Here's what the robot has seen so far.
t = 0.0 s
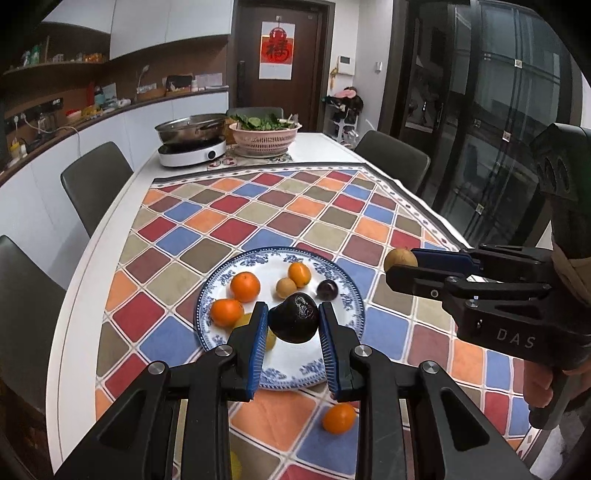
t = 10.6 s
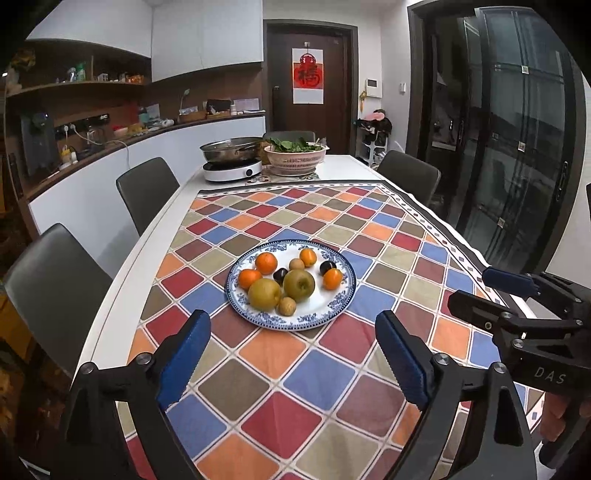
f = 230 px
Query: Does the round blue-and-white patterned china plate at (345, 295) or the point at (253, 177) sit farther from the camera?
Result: the point at (253, 177)
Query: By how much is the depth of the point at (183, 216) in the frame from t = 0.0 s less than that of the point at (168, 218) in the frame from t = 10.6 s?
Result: 16.7 cm
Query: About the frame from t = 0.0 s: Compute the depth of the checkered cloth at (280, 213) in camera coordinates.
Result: ~46.6 cm
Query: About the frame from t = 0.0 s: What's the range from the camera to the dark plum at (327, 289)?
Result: ~29.5 cm
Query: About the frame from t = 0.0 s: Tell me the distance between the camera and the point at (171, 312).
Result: ~27.3 cm
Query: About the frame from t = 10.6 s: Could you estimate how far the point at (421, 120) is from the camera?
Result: ~153.2 cm
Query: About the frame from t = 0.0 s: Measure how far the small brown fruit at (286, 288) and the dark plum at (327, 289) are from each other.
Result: ~5.5 cm
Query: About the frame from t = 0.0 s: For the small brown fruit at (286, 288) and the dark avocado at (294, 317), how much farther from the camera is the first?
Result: ~18.4 cm
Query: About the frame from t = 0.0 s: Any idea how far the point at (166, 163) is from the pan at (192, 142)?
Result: ~11.1 cm
